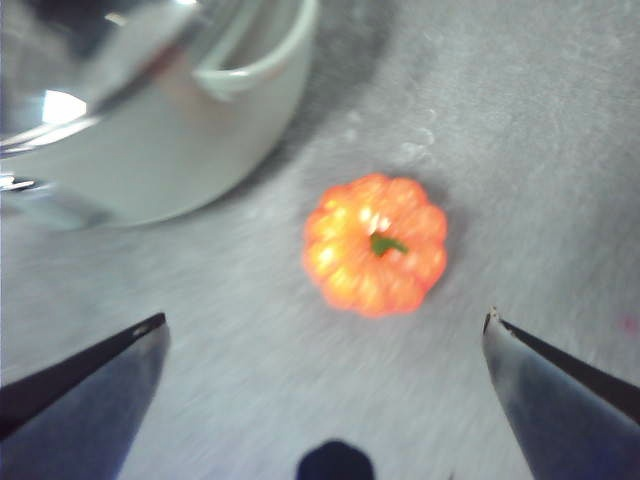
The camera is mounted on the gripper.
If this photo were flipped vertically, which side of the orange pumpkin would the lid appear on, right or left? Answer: left
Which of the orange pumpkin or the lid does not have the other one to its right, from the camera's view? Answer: the orange pumpkin
